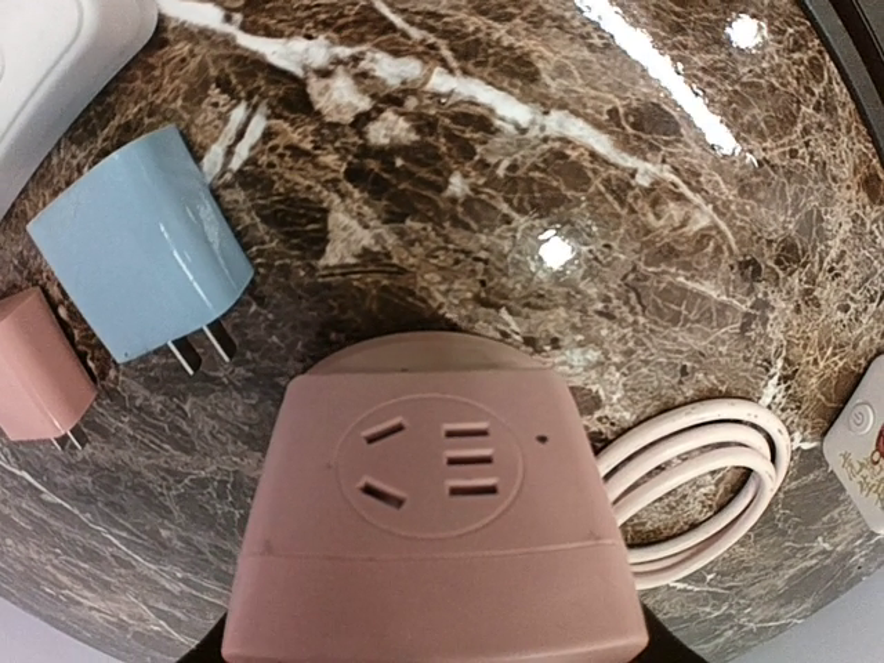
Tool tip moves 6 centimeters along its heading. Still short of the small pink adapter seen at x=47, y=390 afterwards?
No
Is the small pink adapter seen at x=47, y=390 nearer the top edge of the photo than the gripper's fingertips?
Yes
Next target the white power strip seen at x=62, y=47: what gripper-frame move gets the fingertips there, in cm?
6.9 left / 11.1 up / 1.0 forward
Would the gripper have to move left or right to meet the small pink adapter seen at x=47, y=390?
left
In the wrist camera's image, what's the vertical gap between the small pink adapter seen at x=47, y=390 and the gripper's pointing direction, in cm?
2.6 up
